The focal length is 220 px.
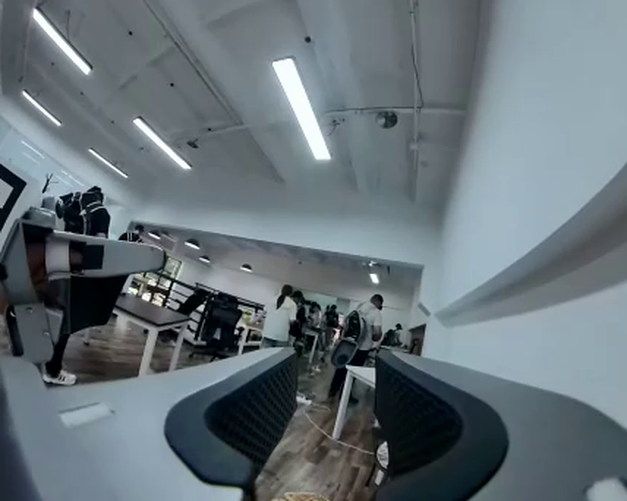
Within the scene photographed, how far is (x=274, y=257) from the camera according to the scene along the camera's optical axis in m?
5.58

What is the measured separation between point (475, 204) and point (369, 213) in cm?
208.9

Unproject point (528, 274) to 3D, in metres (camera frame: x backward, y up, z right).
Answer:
(-0.688, -0.113, 0.910)

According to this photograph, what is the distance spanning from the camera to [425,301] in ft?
8.26

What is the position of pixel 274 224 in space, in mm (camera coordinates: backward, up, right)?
(-3824, 445, -681)

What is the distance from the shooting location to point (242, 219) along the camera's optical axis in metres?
4.13

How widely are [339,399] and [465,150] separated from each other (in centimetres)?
350.9

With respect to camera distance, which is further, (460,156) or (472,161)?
(460,156)

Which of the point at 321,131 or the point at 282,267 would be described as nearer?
the point at 321,131

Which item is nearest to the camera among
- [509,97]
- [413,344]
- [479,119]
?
[509,97]

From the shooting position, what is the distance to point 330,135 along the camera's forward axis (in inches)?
102.79

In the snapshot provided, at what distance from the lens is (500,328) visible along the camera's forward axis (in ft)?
3.01

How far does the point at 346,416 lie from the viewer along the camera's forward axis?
2320mm

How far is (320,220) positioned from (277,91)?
6.457ft

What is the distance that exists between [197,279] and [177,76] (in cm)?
484.5

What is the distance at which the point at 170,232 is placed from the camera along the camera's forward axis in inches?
231.93

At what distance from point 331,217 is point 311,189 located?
735 mm

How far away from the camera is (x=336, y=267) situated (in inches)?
203.36

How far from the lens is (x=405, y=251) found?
2874mm

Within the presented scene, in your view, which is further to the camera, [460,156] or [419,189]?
[419,189]

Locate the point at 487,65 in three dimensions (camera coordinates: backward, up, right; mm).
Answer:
(-839, 1139, 1027)

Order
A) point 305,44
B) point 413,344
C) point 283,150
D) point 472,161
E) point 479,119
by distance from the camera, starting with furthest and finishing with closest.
point 413,344
point 283,150
point 305,44
point 472,161
point 479,119

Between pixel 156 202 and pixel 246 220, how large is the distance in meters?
3.52
